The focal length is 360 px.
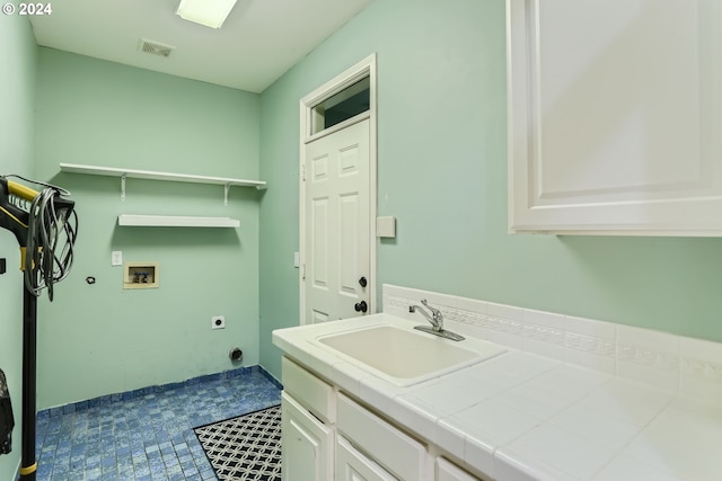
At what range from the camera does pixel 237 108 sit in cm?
346

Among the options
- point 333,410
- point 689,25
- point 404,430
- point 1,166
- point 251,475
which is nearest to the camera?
point 689,25

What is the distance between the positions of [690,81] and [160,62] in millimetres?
3347

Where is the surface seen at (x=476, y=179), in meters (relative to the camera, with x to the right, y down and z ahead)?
(0.50, -0.26, 1.56)

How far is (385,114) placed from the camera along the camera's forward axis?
6.72ft

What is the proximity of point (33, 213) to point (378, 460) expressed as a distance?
4.55 feet

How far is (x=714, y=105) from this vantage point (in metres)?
0.73

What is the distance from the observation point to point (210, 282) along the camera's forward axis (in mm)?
3318

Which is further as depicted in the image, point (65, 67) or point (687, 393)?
point (65, 67)

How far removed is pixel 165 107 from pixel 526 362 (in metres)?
3.31

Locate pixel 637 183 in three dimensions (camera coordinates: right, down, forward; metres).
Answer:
(0.63, -0.13, 0.83)

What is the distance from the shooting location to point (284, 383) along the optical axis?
1587 mm

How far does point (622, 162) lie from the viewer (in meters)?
0.85

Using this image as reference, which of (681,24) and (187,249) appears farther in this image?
(187,249)

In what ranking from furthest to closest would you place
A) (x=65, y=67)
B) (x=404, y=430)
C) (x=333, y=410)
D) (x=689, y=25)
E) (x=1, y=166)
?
(x=65, y=67)
(x=1, y=166)
(x=333, y=410)
(x=404, y=430)
(x=689, y=25)

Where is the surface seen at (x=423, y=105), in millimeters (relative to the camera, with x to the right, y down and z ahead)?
(314, -679, 1815)

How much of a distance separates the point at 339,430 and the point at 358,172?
1.48 m

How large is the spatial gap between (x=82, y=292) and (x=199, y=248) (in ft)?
2.93

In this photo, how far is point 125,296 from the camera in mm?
2951

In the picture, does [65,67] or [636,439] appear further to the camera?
[65,67]

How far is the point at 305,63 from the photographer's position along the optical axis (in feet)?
9.29

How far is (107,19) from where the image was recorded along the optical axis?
7.68 feet

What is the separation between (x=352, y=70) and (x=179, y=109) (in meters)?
1.77
